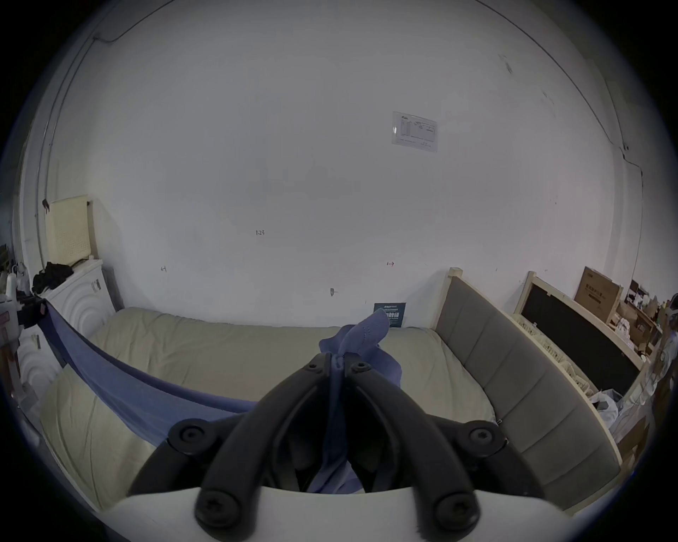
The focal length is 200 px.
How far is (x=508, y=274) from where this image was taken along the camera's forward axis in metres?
1.020

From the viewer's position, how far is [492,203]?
848 mm

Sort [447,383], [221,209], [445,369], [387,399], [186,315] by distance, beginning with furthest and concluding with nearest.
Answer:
[186,315] → [221,209] → [445,369] → [447,383] → [387,399]

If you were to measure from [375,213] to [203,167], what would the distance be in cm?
83.9

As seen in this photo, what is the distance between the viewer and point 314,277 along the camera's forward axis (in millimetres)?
941

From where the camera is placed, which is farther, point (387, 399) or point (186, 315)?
point (186, 315)

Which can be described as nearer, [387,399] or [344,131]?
[387,399]

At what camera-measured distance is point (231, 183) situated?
0.759m

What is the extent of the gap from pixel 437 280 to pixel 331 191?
0.703 m

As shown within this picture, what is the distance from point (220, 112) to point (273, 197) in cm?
52.2

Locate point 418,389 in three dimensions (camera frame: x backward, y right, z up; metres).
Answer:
(-0.622, 0.292, -0.435)

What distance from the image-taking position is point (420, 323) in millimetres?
1078

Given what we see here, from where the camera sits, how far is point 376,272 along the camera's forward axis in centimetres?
95.5

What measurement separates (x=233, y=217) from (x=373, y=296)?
776 millimetres

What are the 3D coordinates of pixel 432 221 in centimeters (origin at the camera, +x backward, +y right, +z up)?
(-87.9, 44.7, 23.8)

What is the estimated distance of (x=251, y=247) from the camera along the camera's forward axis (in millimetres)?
866

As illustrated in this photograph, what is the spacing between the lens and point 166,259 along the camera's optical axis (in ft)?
2.767

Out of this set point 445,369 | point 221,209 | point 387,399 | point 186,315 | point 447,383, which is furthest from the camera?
point 186,315

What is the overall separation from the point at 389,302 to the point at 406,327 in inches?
7.54

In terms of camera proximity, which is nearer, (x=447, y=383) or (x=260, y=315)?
(x=447, y=383)

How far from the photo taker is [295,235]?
0.866 metres

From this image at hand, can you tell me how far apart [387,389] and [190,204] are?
42.73 inches

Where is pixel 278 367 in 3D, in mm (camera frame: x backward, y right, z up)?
(-713, -239, -381)
